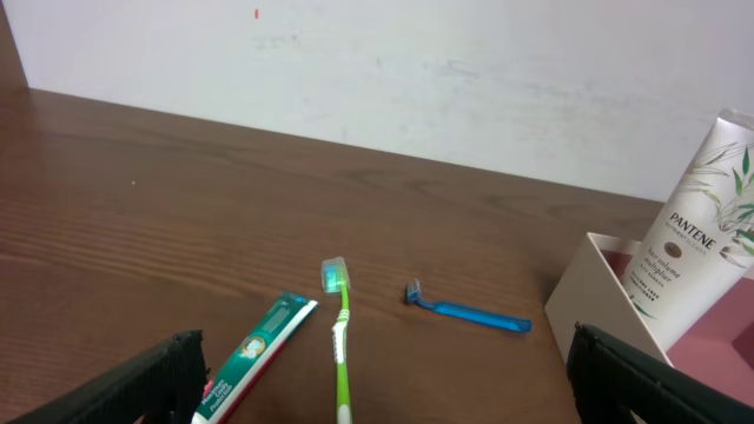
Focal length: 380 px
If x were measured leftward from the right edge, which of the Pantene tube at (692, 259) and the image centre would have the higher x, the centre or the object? the centre
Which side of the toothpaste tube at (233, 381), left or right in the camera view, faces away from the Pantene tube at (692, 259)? left
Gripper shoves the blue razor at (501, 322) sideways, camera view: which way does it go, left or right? right
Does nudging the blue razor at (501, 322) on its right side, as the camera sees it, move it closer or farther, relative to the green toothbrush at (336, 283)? closer
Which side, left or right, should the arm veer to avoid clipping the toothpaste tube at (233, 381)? right
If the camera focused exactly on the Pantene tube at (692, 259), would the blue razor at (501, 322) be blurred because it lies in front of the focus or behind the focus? behind the focus
